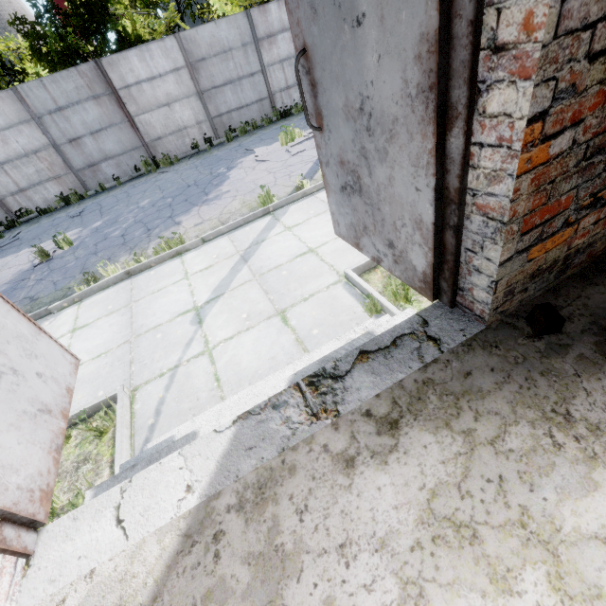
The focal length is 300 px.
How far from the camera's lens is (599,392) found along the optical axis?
1.23 metres

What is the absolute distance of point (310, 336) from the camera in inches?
138

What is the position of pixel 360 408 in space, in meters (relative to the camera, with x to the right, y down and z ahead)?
(0.27, 0.50, 1.44)

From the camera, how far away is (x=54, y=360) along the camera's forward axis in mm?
2029

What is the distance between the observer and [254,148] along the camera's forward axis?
34.7 feet

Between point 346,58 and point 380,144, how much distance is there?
1.41 ft

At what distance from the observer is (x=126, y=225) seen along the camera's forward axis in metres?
8.24

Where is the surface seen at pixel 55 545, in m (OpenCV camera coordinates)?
(-1.10, 1.08, 1.34)

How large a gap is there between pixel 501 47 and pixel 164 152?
1473 centimetres

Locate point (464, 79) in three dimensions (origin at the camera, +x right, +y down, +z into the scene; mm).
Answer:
(557, -772, 1045)

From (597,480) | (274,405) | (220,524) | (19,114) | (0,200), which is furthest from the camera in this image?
(0,200)

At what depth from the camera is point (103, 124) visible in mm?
11633

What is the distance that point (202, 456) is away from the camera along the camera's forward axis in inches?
57.8

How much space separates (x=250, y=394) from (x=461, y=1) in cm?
239

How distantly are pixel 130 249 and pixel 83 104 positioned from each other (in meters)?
8.44

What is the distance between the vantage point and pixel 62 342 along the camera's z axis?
189 inches

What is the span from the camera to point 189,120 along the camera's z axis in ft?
41.5

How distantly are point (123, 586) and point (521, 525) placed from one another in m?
1.46

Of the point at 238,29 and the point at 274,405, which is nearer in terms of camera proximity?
the point at 274,405

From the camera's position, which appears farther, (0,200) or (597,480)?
(0,200)

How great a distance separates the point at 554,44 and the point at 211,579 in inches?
80.6

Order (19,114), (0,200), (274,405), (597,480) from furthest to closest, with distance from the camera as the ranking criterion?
(0,200), (19,114), (274,405), (597,480)
